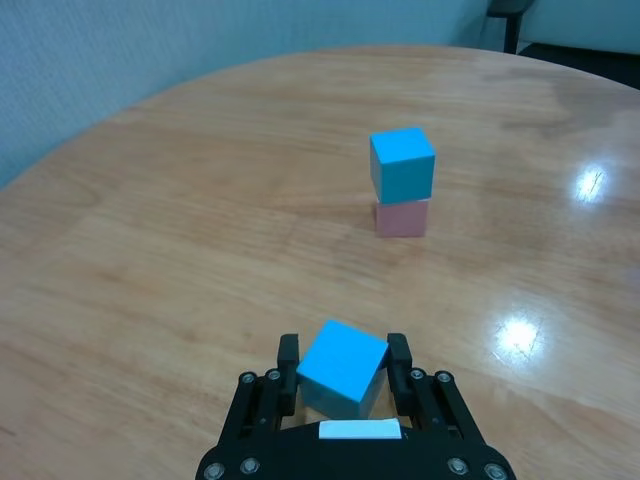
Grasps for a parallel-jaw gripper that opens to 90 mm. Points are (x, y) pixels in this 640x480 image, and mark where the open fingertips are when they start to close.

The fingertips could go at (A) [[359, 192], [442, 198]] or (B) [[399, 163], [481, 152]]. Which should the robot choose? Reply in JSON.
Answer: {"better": "A", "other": "finger_hits_object"}

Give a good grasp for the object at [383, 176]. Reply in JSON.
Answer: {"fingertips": [[356, 191], [442, 181]]}

